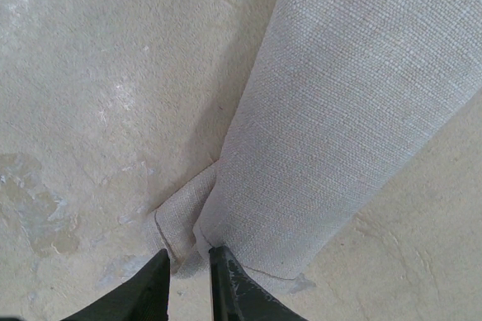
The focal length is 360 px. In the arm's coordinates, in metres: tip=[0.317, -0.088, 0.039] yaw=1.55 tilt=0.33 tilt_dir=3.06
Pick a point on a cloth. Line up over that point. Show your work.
Cloth: at (375, 62)
Where the gripper would land: (195, 244)
Offset right in the picture ≈ 0.056 m
Offset up in the picture ≈ 0.077 m
Picture right, in the arm's axes = (cos(yaw), sin(yaw)) = (cos(1.55), sin(1.55)) = (0.021, 1.000)
Picture up, in the arm's axes = (-sin(yaw), cos(yaw)) = (-1.000, 0.021)
Move = offset right · picture right + offset up · picture up = 0.056 · (0.021, 1.000) + 0.077 · (-1.000, 0.021) = (-0.076, 0.058) m
Target = tip + move = (0.317, -0.088) + (-0.076, 0.058) = (0.241, -0.030) m
Length of the move = √((-0.076)² + 0.058²) = 0.096 m
Lined up to begin with (within 0.02 m)? 0.096 ≥ 0.02, so no
